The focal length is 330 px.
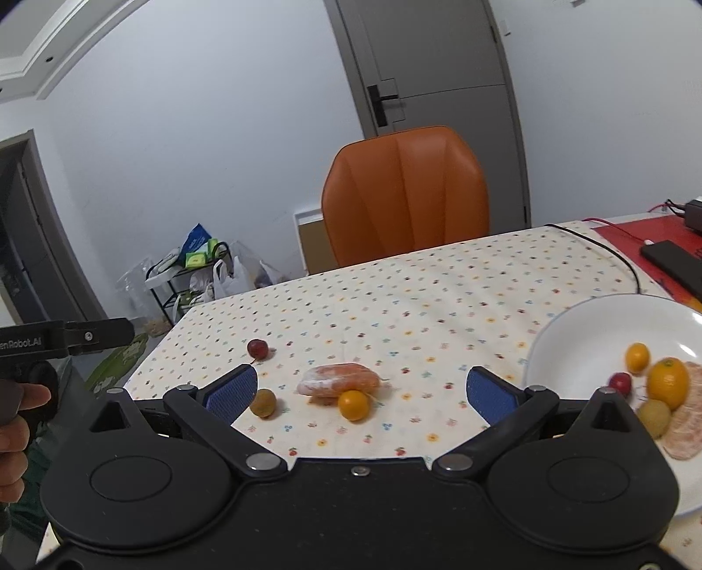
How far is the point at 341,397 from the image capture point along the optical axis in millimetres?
257

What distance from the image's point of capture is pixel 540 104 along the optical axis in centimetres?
121.2

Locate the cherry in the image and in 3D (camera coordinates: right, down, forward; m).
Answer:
(258, 349), at (-0.118, 0.069, 0.361)

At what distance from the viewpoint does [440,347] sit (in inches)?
12.00

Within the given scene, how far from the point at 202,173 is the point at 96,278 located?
1502 millimetres

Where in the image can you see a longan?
(263, 402)

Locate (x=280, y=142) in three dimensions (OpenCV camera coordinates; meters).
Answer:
(-0.454, -0.830, 1.689)

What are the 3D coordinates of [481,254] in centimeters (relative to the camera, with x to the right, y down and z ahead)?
(17.3, -5.0, 44.9)

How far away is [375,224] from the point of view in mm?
977

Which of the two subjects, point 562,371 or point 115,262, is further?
point 115,262

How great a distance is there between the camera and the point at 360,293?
0.444 metres

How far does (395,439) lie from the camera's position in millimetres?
231

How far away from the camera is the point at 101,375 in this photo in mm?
1880

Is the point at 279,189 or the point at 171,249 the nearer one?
the point at 279,189

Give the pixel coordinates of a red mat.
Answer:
[662, 229]

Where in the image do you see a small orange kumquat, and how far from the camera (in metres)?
[353, 404], 0.251 metres

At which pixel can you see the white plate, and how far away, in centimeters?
[584,338], 22.6 centimeters

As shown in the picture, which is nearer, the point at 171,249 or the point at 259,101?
the point at 259,101

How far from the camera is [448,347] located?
0.300 metres

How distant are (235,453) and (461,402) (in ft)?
0.728

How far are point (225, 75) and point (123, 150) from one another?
3.007 feet

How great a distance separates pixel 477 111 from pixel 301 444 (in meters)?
1.835
